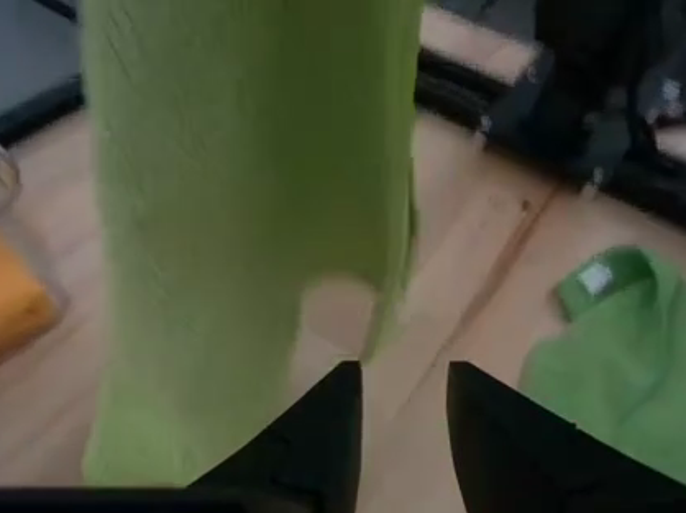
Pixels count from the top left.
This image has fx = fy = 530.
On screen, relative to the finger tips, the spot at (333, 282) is higher.
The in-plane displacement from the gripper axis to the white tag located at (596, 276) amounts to 0.164 meters to the right and 0.062 meters down.
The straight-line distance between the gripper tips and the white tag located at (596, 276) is 0.332 meters.
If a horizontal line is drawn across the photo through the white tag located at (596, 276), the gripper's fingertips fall below it.
